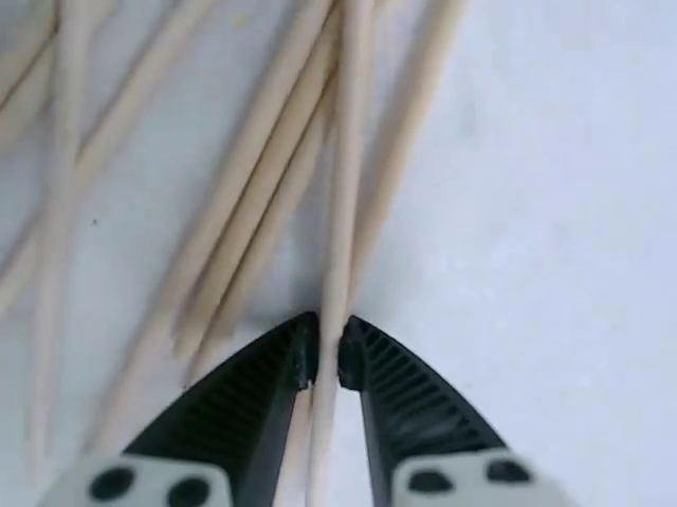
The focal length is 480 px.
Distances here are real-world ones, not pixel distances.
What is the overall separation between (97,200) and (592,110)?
0.426 ft

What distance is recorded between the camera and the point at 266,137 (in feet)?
0.399

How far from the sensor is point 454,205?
0.427ft

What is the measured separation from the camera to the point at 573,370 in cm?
15.0

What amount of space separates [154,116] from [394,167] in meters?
0.062

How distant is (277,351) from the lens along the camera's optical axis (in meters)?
0.114

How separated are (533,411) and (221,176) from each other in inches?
4.78

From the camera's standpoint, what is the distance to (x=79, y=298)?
0.138 m

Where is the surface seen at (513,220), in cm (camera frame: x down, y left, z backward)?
(-0.7, -5.0, -13.2)

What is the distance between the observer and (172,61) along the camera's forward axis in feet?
0.380

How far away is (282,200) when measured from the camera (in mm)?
127

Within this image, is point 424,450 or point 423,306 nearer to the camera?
point 424,450

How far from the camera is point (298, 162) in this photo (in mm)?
124

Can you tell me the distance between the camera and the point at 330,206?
0.423 feet

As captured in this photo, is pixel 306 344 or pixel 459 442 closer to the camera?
pixel 459 442

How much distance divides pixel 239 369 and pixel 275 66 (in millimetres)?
72

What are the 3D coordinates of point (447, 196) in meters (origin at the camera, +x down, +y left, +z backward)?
(-0.014, -0.031, -0.129)

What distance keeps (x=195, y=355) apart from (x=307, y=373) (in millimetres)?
40

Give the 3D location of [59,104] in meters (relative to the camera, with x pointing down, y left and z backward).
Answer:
(-0.035, 0.066, -0.117)

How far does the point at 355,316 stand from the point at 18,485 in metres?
0.130
